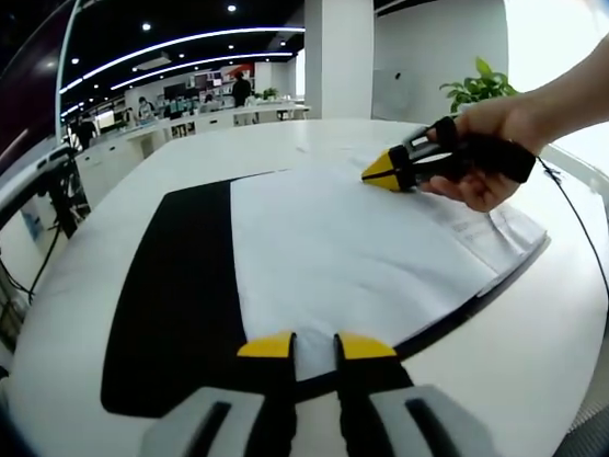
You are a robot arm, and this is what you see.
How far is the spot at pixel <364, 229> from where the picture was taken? Its depth is about 20.5 centimetres.
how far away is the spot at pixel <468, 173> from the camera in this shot Roughly 19.2 centimetres.
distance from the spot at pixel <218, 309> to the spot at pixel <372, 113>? I'd say 396.0 centimetres.
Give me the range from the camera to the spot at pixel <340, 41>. Close to 210.5 centimetres.
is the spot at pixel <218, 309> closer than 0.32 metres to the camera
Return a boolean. True
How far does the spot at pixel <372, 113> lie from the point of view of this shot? Approximately 337.0 centimetres.
